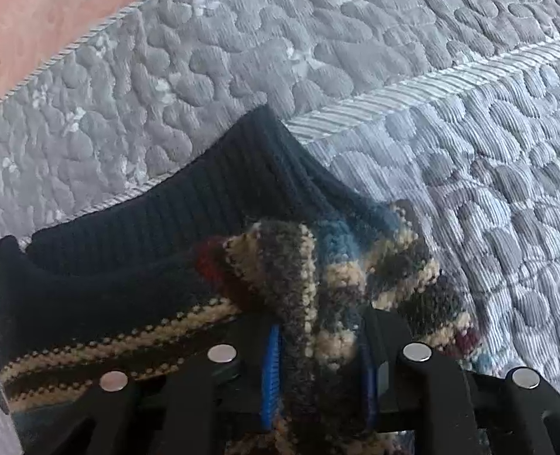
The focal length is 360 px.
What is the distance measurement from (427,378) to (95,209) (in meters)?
0.215

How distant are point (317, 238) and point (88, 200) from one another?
18.0cm

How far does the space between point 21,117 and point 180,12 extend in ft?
0.553

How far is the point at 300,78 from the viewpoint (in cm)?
19.1

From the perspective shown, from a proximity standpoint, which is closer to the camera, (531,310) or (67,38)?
(531,310)

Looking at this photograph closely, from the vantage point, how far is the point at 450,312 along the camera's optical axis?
0.463ft

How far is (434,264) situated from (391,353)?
0.259 ft

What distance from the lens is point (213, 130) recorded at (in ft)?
0.652

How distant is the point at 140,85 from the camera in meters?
0.215

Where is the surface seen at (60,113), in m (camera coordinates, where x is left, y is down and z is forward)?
(0.173, -0.082, 0.231)

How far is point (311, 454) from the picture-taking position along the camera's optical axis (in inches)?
3.63

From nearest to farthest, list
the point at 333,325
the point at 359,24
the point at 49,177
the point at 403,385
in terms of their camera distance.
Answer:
the point at 403,385 → the point at 333,325 → the point at 359,24 → the point at 49,177

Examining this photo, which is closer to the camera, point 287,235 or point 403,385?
point 403,385

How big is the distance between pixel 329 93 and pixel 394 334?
0.466 feet

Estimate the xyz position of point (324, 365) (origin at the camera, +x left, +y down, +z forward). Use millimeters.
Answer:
(-11, 37, 91)

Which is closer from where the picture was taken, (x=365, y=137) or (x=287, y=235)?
(x=287, y=235)

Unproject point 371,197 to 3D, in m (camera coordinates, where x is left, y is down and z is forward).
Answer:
(-0.046, -0.015, 0.176)

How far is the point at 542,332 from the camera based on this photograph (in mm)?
155

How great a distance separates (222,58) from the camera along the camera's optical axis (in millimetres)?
203

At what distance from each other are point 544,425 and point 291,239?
0.269 ft

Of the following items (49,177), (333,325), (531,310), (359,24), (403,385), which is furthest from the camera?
(49,177)

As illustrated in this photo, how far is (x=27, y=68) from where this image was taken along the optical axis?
25.0 centimetres

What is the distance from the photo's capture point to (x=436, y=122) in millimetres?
174
